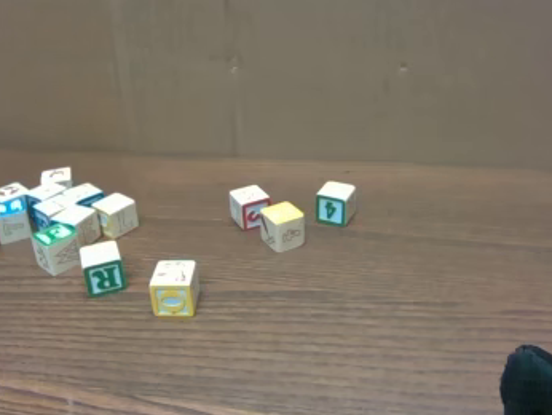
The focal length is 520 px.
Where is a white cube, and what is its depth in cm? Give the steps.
Location: (248, 198)
Endpoints: (250, 185), (250, 227)
Apparent size = 227 − 185 = 42 px
Actual size ≈ 4.0 cm
Depth = focal length × actual size ÷ apparent size = 520 × 4.0 ÷ 42 = 49.5 cm
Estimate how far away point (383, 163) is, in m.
0.612
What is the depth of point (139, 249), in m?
0.470
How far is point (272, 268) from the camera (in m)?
0.434
